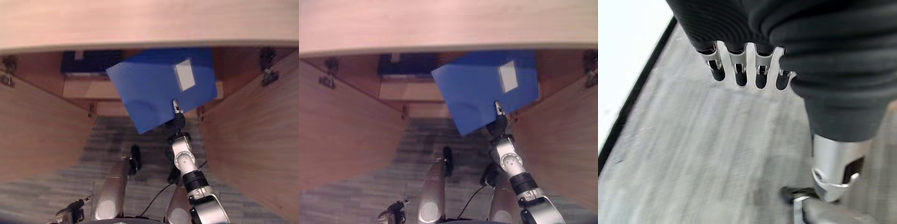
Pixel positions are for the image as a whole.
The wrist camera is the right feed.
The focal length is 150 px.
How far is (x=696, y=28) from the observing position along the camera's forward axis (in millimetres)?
80

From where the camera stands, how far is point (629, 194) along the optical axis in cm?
61.3

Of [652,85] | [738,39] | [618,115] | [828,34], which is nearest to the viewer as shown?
[828,34]

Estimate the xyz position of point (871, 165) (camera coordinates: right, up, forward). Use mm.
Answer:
(423, -159, 514)

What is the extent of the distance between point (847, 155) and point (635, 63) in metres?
0.883

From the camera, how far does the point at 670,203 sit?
1.892ft

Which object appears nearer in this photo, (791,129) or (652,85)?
(791,129)

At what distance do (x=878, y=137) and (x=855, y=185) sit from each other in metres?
0.200

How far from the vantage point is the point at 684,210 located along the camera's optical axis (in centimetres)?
56.0

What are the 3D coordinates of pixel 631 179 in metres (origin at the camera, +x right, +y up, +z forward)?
(-0.514, -0.255, 0.633)

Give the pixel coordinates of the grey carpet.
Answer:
(691, 153)

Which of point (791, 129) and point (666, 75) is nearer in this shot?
point (791, 129)

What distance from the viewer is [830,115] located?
0.198 ft

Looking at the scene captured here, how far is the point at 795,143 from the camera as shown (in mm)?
571

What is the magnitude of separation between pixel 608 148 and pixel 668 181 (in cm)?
33.5

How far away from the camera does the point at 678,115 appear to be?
27.33 inches

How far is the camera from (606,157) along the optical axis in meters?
0.661

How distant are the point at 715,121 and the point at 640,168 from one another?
0.381 m
